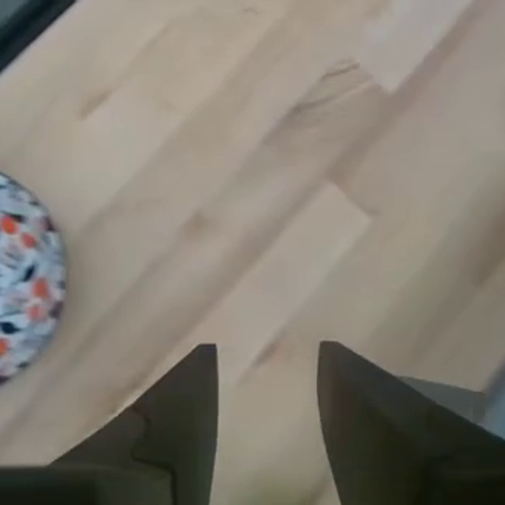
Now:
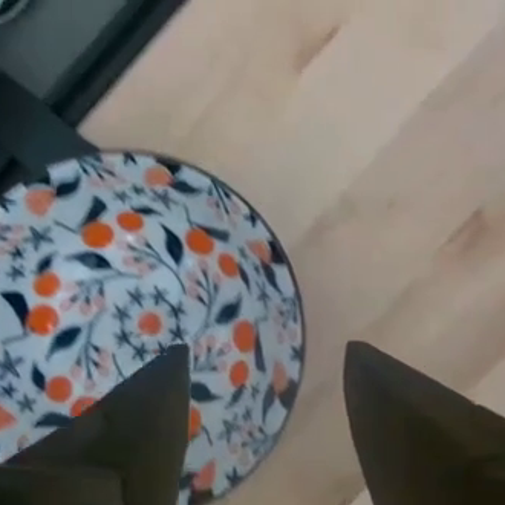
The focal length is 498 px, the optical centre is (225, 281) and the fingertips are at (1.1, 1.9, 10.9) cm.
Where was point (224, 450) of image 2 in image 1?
[19, 354]
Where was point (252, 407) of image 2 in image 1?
[39, 327]
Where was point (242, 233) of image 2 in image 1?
[31, 215]
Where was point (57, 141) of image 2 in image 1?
out of view
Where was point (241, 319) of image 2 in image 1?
[38, 277]
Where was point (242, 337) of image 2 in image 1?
[39, 289]
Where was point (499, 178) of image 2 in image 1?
[209, 191]
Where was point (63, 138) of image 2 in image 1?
out of view
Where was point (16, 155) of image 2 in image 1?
out of view
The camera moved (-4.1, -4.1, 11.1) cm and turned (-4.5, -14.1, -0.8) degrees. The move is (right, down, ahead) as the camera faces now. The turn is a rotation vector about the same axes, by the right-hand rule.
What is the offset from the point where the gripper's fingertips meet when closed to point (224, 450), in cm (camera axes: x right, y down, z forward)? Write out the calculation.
Match in image 1: (19, 354)
Lens distortion: small
With the camera's turn undone = (19, 354) rotated by (4.5, 14.1, 0.8) degrees = (152, 309)
Shift in y = 309 - 450 = -141 px
Pixels from centre = 309 - 281 = 28 px
Depth = (focal length * move down - pixels from centre * move ahead) / shift = (498 * (-4.1) - 28 * 11.1) / (-141) = (-2041.8 - 310.8) / (-141) = -2352.6 / (-141) = 16.7 cm
Right of the camera = (x - centre x) * depth / focal length = (224 - 225) * 16.7 / 498 = 0.0 cm
Down from the camera = (y - centre y) * depth / focal length = (450 - 281) * 16.7 / 498 = 5.7 cm
From the fingertips = (right, down, depth) - fingertips = (0.0, 5.7, 16.7) - (1.1, 1.9, 10.9) = (-1.1, 3.8, 5.8) cm
Between the fingers? no
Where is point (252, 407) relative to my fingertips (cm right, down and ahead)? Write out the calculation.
Match in image 1: (39, 327)
Lens distortion: small
With the camera's turn undone = (39, 327) rotated by (4.5, 14.1, 0.8) degrees = (169, 284)
Shift in y = 284 - 407 = -123 px
Pixels from centre = 284 - 281 = 3 px
Depth = (focal length * move down - pixels from centre * move ahead) / shift = (498 * (-4.1) - 3 * 11.1) / (-123) = (-2041.8 - 33.3) / (-123) = -2075.1 / (-123) = 16.9 cm
Right of the camera = (x - centre x) * depth / focal length = (252 - 225) * 16.9 / 498 = 0.9 cm
Down from the camera = (y - centre y) * depth / focal length = (407 - 281) * 16.9 / 498 = 4.3 cm
From the fingertips = (right, down, depth) - fingertips = (0.9, 4.3, 16.9) - (1.1, 1.9, 10.9) = (-0.2, 2.4, 6.0) cm
Between the fingers? no
